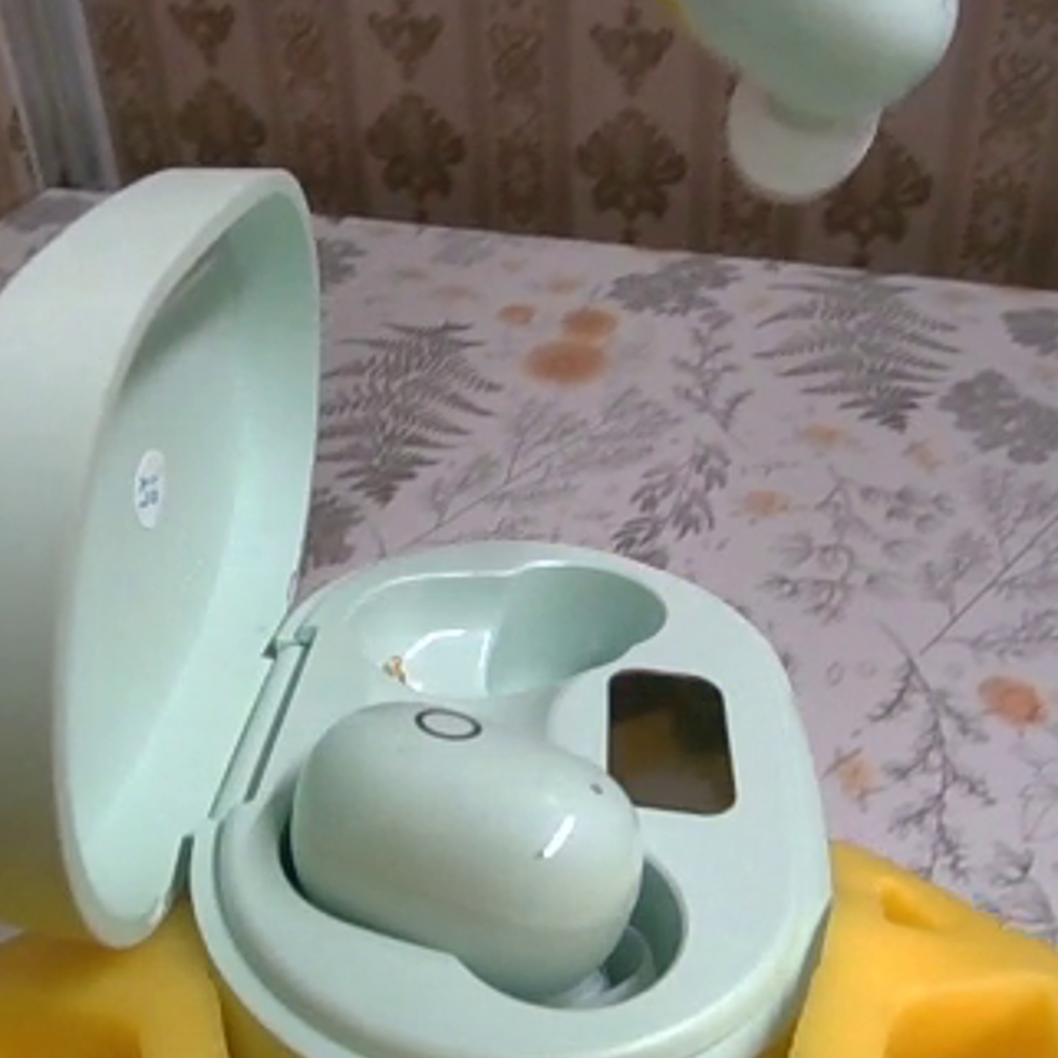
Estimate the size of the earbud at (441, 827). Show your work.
Actual span ≈ 2.1 cm
Edges: (305, 765), (631, 915)
Apparent span = √((631 − 305)² + (915 − 765)²) = 359 px
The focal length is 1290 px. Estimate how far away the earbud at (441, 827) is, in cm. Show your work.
Depth = focal length × actual span / apparent span = 1290 × 2.1 / 359 = 7.5 cm
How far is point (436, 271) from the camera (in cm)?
72.1
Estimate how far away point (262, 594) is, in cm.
10.5
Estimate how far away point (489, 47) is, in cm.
76.6
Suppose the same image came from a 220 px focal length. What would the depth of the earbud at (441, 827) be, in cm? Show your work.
Depth = focal length × actual span / apparent span = 220 × 2.1 / 359 = 1.3 cm
